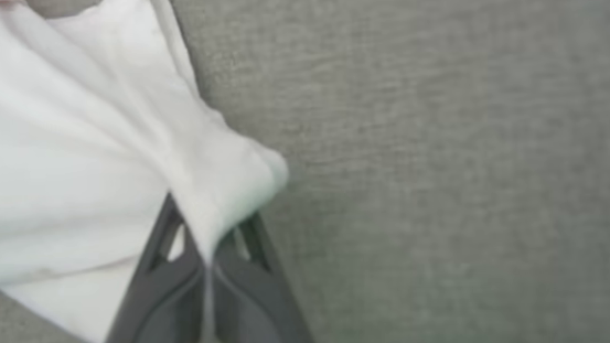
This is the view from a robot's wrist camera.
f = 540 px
* **measured depth of the spot at pixel (555,334) (centimetres):** 13.2
* **closer one (the spot at pixel (231,90), the spot at pixel (27,278)):** spot at pixel (27,278)
* **direct distance the spot at pixel (14,332)–the spot at pixel (100,14) (centimetres):** 9.4
* **the spot at pixel (362,287) depth (centimetres):** 13.4
* **the spot at pixel (555,334)–the spot at pixel (541,113) distance (centimetres):** 5.2
